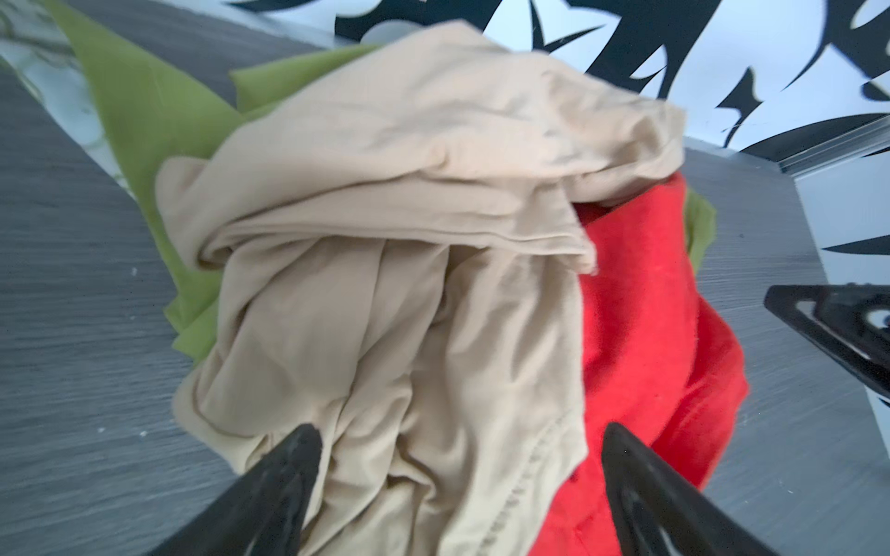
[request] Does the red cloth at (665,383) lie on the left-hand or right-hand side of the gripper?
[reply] right
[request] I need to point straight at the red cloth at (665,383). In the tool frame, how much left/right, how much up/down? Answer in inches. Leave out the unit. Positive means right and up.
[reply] (4.5, -1.6)
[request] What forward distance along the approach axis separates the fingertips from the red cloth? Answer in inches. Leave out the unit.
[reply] 2.4
